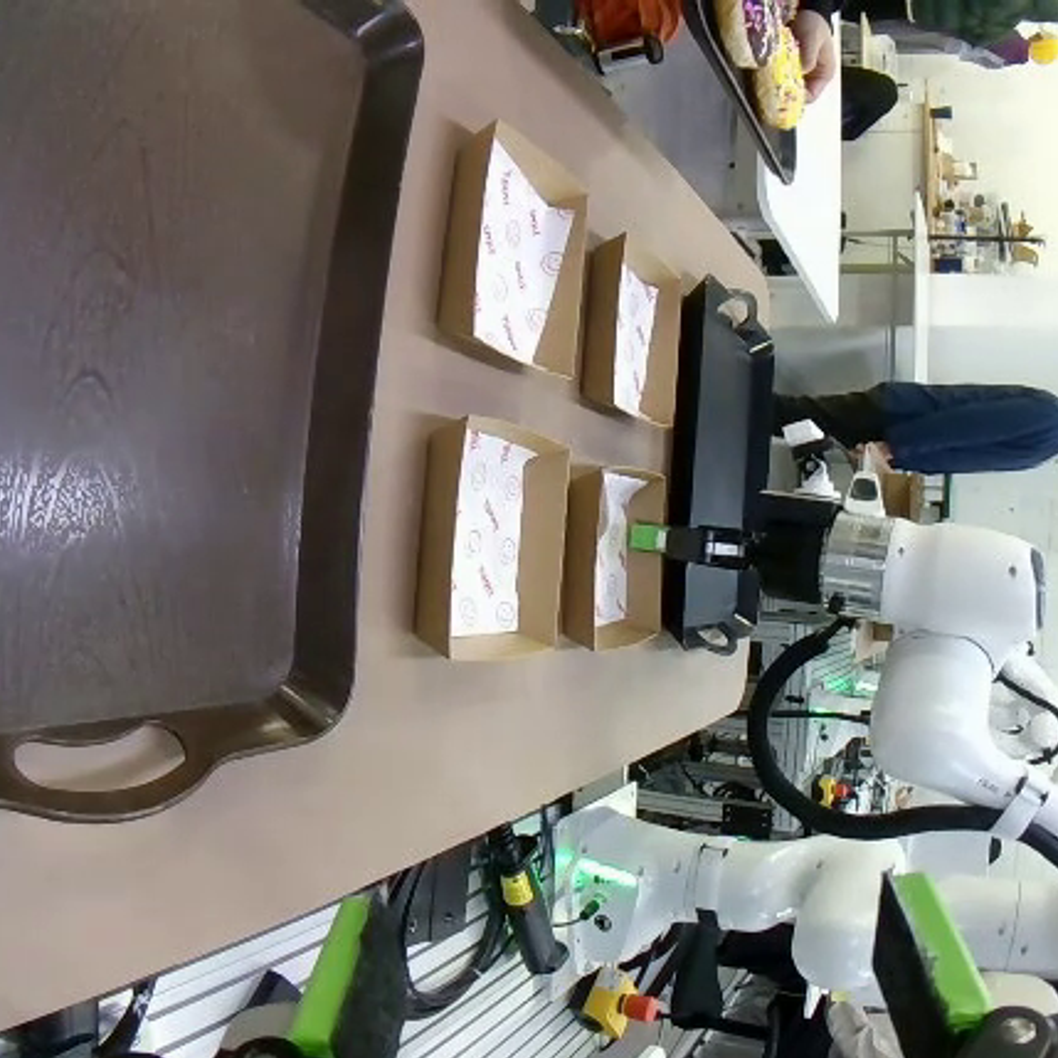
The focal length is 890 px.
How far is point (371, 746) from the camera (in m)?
0.489
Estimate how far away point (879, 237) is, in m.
4.087
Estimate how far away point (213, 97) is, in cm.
32.0
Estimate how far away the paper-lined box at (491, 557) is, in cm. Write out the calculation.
Actual size: about 15.7 cm
Endpoints: (484, 659), (501, 422)
Size in the image = sqrt((501 - 484)^2 + (659 - 422)^2) = 238 px
Depth = focal length * actual size / size in the image = 890 * 15.7 / 238 = 58.7 cm
